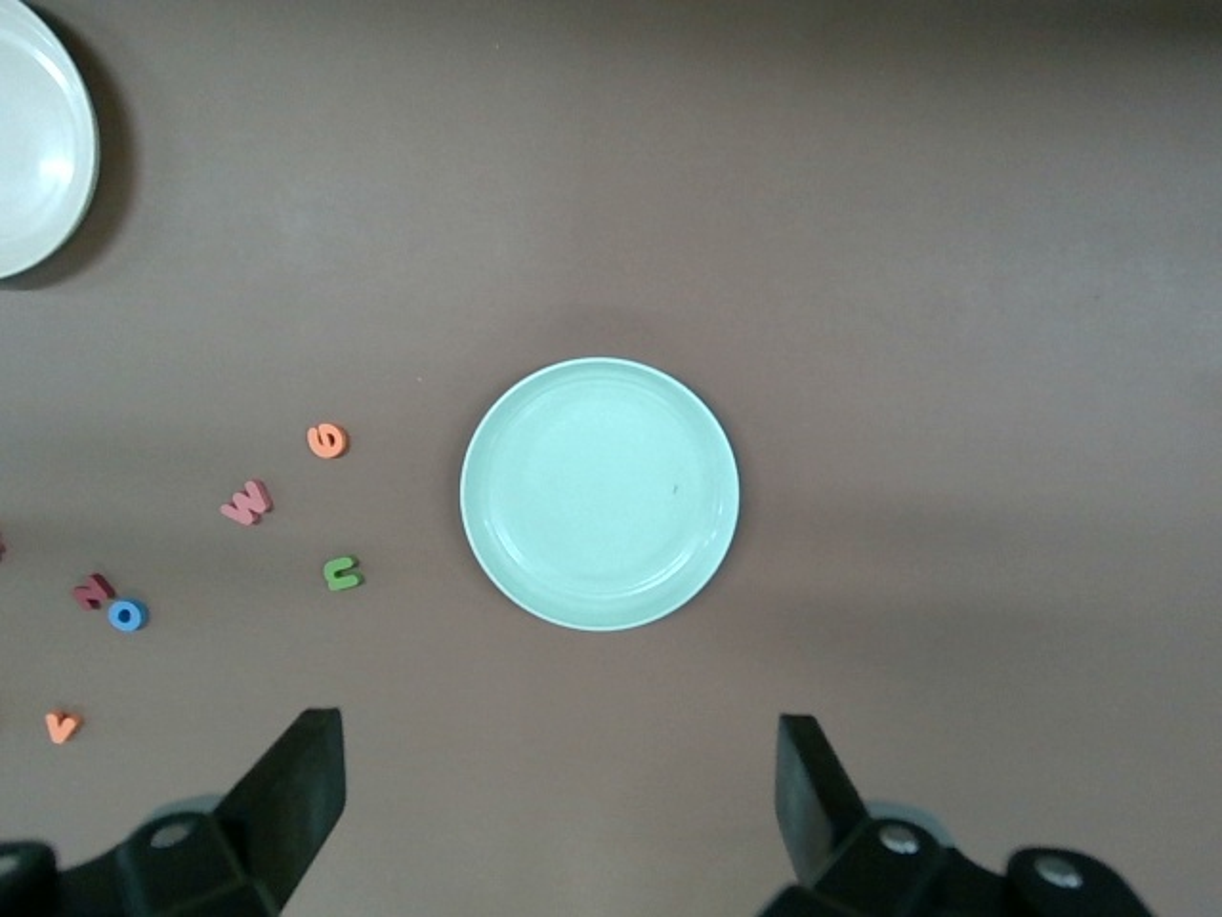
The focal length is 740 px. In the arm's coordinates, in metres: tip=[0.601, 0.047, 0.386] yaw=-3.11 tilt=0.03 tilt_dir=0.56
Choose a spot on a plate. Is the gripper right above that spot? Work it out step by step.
Plate: at (600, 472)
Spot straight below the gripper: (610, 473)
Error right in the picture ≈ -0.007 m
Error up in the picture ≈ 0.000 m
Picture right, in the arm's axes = (cos(yaw), sin(yaw)) = (cos(-3.11), sin(-3.11)) = (-1.000, -0.032)
Picture up, in the arm's axes = (-sin(yaw), cos(yaw)) = (0.032, -1.000)
Move = error right × picture right + error up × picture up = -0.007 × (-1.000, -0.032) + 0.000 × (0.032, -1.000) = (0.007, 0.000) m
Goal = tip + move = (0.601, 0.047) + (0.007, 0.000) = (0.608, 0.047) m
Length of the move = √(0.007² + 0.000²) = 0.007 m
Lined up (within 0.02 m)? 0.007 < 0.02, so yes
